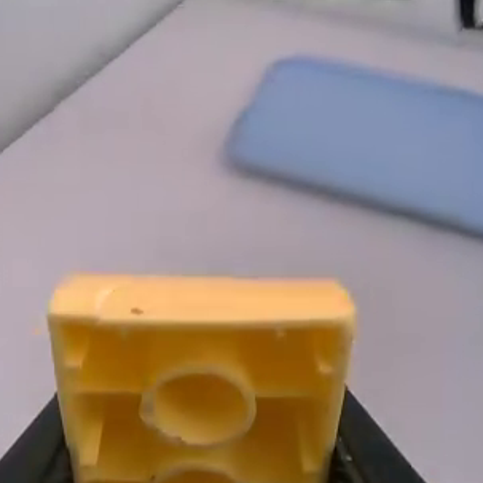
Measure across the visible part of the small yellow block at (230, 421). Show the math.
Actual size ≈ 3.2 cm
Opposite edges: (62, 421), (337, 421)
Size in pixels = 337 - 62 = 275 px
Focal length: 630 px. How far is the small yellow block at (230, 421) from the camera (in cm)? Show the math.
Depth = focal length * actual size / size in pixels = 630 * 3.2 / 275 = 7.3 cm
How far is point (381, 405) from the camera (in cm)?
38.5
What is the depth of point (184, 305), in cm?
6.7
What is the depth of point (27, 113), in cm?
61.9
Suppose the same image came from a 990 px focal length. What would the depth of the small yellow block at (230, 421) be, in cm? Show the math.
Depth = focal length * actual size / size in pixels = 990 * 3.2 / 275 = 11.5 cm
